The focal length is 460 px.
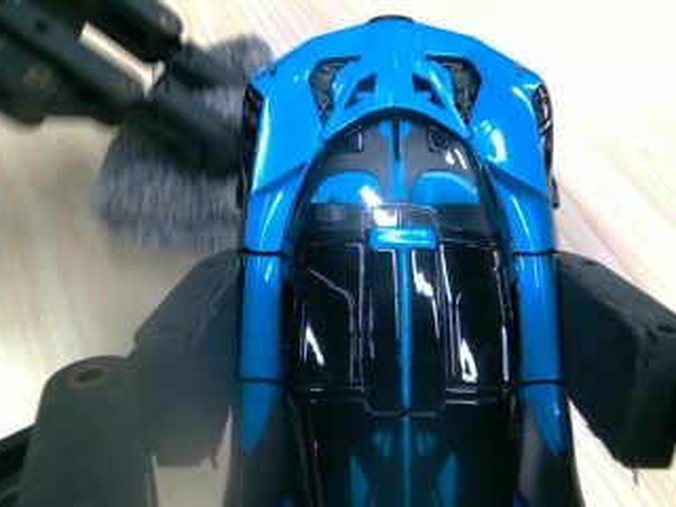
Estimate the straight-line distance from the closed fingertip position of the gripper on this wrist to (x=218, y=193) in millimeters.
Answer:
84

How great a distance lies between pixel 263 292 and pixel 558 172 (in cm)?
18.9

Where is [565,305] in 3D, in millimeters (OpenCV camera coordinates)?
(40, 9, 79)

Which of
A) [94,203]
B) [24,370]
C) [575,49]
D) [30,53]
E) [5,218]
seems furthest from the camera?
[575,49]

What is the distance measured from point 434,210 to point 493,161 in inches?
0.60

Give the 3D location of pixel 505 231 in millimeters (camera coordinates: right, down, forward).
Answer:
(29, -4, 79)

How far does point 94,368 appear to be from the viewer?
2.43 inches

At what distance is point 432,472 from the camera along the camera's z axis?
0.07 metres

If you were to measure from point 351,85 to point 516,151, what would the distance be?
3.4 cm

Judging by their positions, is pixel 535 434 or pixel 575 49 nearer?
pixel 535 434

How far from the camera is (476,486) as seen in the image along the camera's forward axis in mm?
71

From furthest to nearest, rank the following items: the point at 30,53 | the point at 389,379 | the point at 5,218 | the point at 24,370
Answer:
the point at 5,218 > the point at 24,370 > the point at 30,53 > the point at 389,379

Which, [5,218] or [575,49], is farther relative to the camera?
[575,49]

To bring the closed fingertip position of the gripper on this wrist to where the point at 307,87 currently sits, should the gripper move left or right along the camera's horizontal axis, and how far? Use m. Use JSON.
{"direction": "left", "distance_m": 0.018}

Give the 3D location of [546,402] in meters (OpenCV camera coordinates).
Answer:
(0.034, 0.025, 0.074)

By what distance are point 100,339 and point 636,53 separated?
1.007ft

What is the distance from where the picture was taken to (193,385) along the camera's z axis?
0.211ft

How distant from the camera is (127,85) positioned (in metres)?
0.14

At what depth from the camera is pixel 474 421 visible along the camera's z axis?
0.07 m

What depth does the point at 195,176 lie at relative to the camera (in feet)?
0.55

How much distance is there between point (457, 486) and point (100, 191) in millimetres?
147

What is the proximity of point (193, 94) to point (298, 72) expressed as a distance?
3.15 inches

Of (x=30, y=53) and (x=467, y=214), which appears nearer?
(x=467, y=214)

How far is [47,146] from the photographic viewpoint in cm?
23.0

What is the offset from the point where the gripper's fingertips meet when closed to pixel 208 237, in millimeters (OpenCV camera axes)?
(-62, -12, 65)

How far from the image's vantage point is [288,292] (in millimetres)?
81

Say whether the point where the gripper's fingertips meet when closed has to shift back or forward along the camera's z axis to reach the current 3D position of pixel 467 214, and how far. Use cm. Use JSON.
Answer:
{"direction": "back", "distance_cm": 3.3}
